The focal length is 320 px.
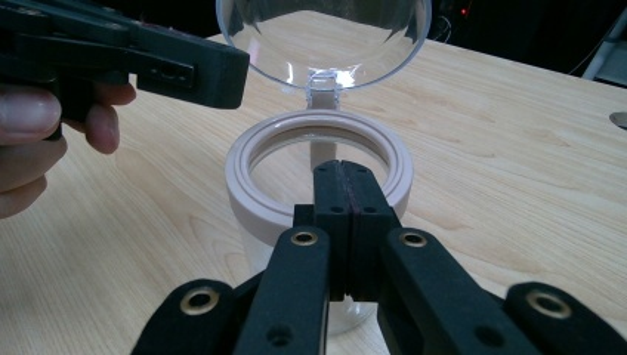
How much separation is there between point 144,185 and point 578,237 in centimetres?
32.3

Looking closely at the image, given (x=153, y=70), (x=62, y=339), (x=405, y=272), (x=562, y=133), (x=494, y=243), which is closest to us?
(x=405, y=272)

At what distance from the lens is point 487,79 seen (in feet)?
1.31

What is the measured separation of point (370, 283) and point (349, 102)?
30.2 centimetres

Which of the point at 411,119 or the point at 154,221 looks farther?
the point at 411,119

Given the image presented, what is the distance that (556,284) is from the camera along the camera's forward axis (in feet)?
0.63

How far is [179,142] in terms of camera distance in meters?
0.30

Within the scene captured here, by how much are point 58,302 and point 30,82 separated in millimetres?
142

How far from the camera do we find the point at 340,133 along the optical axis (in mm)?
161

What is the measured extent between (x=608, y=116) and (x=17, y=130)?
0.47 meters

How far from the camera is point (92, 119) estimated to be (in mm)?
140

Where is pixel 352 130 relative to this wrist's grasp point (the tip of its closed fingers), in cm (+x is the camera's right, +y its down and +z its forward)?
(1.1, -2.9, 4.4)

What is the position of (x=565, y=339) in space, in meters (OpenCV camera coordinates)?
(0.037, 0.024, 0.047)

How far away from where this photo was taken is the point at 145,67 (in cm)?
11.7

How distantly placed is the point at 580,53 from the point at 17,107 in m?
1.76

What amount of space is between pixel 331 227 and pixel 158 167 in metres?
0.24

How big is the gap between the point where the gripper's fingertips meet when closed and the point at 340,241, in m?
0.03

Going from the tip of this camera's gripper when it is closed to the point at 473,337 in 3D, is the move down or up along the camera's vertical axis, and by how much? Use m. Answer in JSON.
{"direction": "down", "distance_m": 0.016}

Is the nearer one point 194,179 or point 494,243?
point 494,243

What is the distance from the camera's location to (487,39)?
150.3 centimetres

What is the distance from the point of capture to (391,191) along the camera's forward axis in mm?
105

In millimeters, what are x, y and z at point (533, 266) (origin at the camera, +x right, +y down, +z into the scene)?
(138, 56, 201)

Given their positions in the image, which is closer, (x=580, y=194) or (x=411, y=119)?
(x=580, y=194)

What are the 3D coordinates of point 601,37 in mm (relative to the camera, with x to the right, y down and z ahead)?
(1100, -533, 1222)

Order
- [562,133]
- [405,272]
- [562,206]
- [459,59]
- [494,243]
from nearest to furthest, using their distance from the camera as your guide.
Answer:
[405,272]
[494,243]
[562,206]
[562,133]
[459,59]

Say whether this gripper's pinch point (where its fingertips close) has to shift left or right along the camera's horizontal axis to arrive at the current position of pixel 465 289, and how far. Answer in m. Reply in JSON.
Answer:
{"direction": "right", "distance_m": 0.018}

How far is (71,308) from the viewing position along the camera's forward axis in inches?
7.23
